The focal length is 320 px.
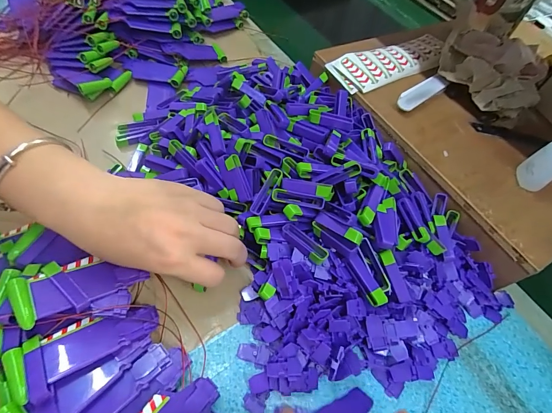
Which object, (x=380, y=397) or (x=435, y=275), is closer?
(x=380, y=397)

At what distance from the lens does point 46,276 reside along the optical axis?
0.775 feet

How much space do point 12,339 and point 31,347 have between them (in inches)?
0.76

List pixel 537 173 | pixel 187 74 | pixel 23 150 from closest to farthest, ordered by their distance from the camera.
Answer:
pixel 23 150 < pixel 537 173 < pixel 187 74

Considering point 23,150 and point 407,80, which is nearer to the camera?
point 23,150

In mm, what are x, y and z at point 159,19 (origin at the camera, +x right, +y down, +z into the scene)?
(-154, -249, 419)

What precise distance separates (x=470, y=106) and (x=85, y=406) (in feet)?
1.57

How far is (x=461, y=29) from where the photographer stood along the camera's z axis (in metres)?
0.41

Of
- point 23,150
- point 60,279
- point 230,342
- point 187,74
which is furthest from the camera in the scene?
point 187,74

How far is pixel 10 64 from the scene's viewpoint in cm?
40.6

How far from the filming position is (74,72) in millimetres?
390

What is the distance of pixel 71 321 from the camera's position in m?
0.23

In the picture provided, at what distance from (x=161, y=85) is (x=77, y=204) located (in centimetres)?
25.9

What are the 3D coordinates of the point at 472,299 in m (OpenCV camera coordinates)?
(0.190, 0.090, 0.304)

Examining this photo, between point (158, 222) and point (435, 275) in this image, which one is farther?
point (435, 275)

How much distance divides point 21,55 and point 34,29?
0.04 meters

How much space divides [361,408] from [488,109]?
1.142 feet

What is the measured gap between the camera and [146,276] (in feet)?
0.87

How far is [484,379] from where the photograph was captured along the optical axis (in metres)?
0.28

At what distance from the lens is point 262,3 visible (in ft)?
2.10

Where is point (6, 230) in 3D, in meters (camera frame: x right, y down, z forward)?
(-0.250, 0.022, 0.293)

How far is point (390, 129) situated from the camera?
1.177 feet

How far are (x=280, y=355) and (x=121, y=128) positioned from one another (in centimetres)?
30.5
